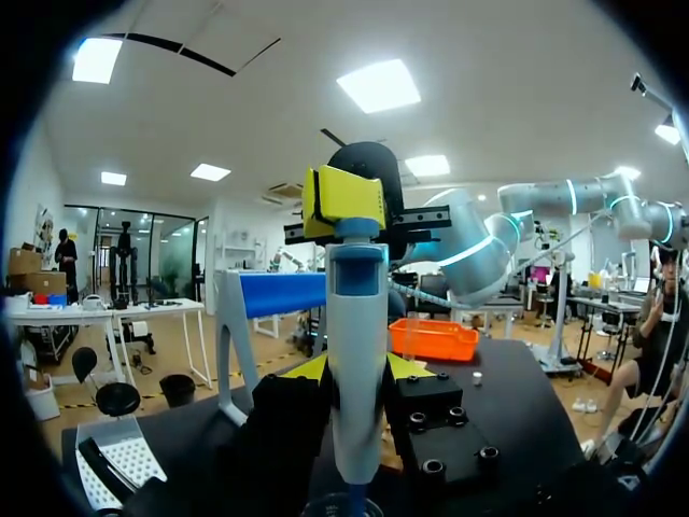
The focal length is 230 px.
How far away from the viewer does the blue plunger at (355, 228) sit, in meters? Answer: 0.10m
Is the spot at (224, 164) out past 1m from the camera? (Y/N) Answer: Y
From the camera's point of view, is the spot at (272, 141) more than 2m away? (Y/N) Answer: Y
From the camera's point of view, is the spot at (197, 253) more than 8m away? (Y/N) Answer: N
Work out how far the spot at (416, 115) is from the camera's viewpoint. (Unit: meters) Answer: 1.97m
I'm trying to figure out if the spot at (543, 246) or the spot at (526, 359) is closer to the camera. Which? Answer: The spot at (526, 359)
